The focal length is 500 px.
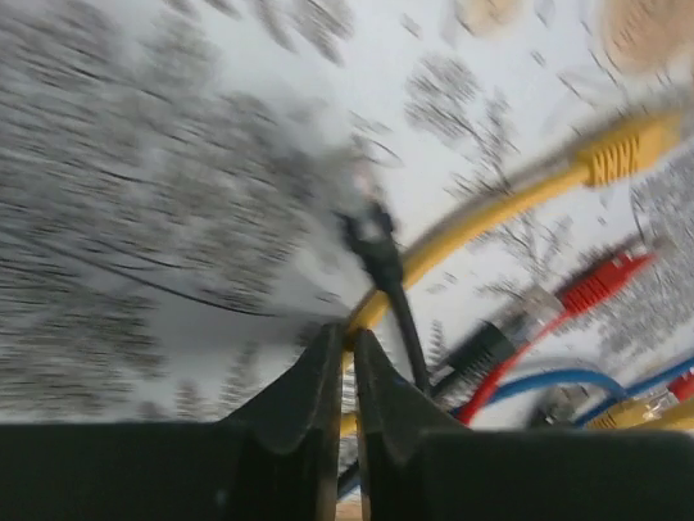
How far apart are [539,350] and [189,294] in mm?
149

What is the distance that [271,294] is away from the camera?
0.13 m

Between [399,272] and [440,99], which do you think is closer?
[440,99]

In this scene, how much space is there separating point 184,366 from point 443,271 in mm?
79

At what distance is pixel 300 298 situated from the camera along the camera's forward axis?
0.14 metres

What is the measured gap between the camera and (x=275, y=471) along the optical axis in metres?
0.05

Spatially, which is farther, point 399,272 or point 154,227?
point 399,272

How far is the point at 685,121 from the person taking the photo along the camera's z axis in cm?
15.3

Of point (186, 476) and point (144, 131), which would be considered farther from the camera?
point (144, 131)

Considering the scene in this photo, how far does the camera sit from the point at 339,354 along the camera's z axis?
5.34 inches

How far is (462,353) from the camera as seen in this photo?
0.594 ft

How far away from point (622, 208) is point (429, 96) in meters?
0.09

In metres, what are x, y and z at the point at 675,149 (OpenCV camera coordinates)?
(0.105, -0.036, 0.160)

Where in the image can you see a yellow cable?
(503, 203)

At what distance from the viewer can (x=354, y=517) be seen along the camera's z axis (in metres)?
0.24

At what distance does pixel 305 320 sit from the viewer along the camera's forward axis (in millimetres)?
142

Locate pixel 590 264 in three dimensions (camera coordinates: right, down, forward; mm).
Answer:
(89, 2, 182)

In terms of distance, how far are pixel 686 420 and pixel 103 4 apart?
0.36m
